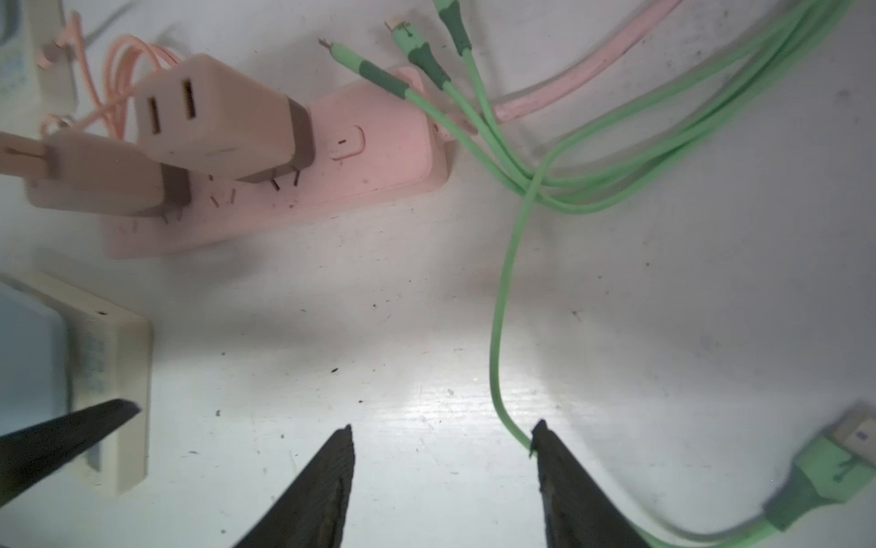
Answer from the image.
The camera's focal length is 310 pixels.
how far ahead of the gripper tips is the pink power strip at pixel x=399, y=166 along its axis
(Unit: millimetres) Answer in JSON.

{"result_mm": 70}

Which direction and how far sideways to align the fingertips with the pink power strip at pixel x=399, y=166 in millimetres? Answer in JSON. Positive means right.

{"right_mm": -18}

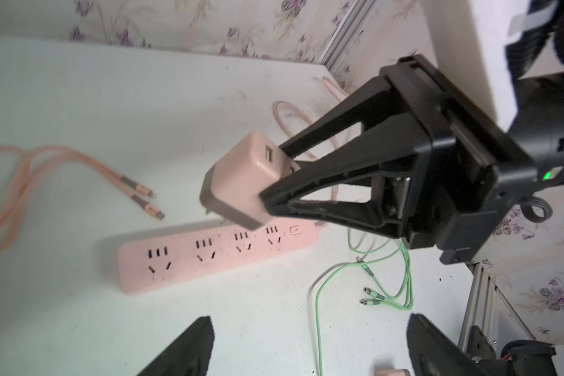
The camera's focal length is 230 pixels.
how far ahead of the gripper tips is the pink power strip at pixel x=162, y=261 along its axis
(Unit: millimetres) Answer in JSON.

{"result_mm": 113}

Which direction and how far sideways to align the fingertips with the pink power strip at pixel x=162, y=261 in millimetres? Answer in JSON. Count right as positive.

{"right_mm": -149}

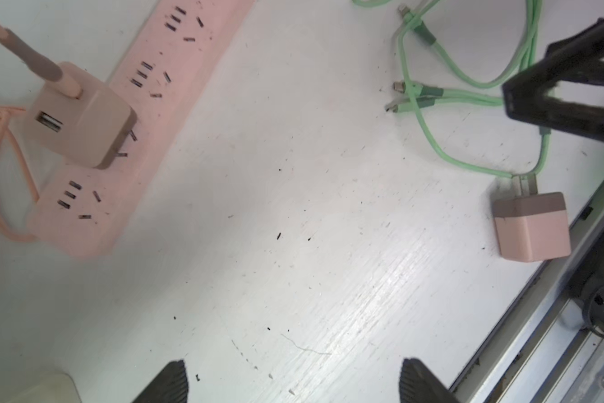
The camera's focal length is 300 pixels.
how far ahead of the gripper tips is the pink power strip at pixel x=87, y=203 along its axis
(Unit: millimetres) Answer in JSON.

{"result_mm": 107}

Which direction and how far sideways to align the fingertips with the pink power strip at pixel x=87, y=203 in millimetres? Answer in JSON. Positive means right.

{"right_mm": -129}

